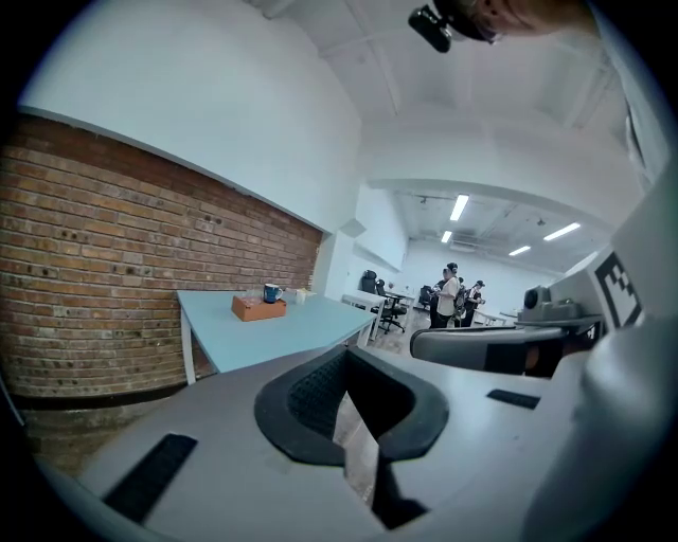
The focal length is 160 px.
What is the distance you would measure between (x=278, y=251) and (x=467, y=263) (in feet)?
20.128

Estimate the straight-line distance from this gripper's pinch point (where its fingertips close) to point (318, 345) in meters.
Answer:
0.562

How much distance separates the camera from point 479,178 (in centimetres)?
108.8

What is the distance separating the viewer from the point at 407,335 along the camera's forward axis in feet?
9.759

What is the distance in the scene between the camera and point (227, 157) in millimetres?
641

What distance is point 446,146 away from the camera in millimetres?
1239

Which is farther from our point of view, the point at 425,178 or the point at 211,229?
the point at 425,178

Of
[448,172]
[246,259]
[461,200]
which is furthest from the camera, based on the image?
[461,200]

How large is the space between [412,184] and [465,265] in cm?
500.6

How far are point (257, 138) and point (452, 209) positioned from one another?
3.993 meters

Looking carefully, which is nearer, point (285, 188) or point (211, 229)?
point (211, 229)

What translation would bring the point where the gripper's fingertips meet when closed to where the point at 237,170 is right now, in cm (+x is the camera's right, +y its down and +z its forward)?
(-58.9, -60.4, 60.8)

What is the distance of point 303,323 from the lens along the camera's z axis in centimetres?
78.8

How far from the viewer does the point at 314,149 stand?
1.155m

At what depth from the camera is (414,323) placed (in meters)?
3.921

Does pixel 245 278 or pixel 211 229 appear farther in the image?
pixel 245 278

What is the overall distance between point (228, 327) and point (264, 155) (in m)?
0.991

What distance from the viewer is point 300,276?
155.5 centimetres

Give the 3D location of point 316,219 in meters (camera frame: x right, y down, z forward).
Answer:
(-0.230, -0.446, 1.384)

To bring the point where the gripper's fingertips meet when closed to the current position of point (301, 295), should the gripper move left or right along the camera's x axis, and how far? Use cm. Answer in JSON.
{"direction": "left", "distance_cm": 29.0}

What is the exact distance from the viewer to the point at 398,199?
3.537m

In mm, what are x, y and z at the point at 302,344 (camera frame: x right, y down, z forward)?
(-154, 293, 580)

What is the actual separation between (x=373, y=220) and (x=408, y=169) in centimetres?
115.6

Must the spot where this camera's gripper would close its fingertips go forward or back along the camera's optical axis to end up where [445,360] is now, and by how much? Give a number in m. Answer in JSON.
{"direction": "back", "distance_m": 0.030}

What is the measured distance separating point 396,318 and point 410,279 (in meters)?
2.543

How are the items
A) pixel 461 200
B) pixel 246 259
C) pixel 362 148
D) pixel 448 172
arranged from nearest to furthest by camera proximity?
1. pixel 246 259
2. pixel 448 172
3. pixel 362 148
4. pixel 461 200

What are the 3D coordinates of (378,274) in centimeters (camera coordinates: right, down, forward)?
(89.0, 12.9, 381.8)
